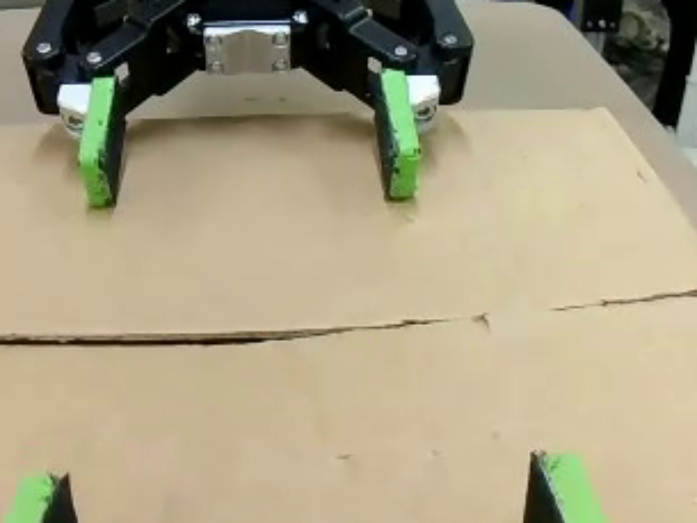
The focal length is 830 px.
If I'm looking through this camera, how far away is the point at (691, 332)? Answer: 7.9 inches
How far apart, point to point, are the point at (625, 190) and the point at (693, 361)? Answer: 3.4 inches
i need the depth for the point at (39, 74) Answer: 10.0 inches
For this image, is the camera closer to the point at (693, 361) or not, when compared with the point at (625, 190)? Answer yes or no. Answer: Yes
